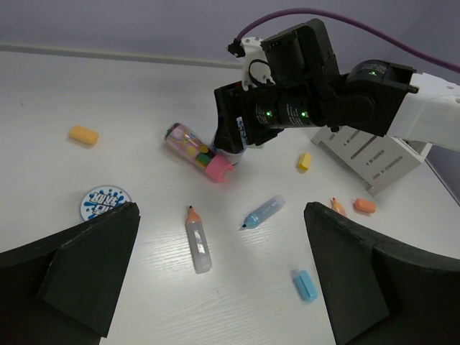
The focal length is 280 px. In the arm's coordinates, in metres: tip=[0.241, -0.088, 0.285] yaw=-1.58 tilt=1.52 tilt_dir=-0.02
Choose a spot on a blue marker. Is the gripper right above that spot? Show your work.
Blue marker: pixel (275, 204)
Where the gripper would land: (163, 309)
Gap right in the image ~ 0.172 m
Gap up in the image ~ 0.181 m
Image right, in the arm's axes = (cos(yaw), sin(yaw)) = (cos(-1.58), sin(-1.58)) = (-0.009, -1.000)
Image up, in the arm's axes = (-sin(yaw), cos(yaw)) = (1.000, -0.009)
Move = gap right * image right + gap up * image up = 0.172 * (-0.009, -1.000) + 0.181 * (1.000, -0.009) = (0.179, -0.174) m
Goal = tip + move = (0.241, -0.088) + (0.179, -0.174) = (0.420, -0.262) m
Length of the move = sqrt(0.179**2 + (-0.174)**2) = 0.250 m
Lined up (within 0.02 m)? 0.250 >= 0.02, so no
